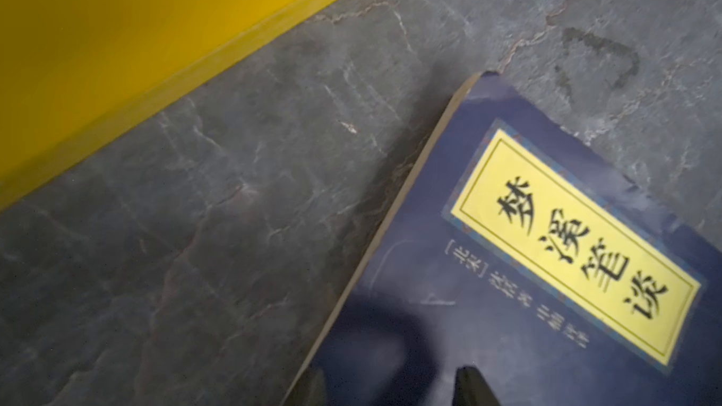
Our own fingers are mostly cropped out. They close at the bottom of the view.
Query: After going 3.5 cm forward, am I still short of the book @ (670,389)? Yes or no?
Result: No
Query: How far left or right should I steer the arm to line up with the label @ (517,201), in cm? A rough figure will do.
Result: right 4
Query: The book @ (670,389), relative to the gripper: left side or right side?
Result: right
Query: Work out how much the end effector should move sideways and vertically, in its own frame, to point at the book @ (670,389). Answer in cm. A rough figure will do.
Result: right 10, down 3
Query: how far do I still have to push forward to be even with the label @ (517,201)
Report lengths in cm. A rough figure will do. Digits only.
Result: 4
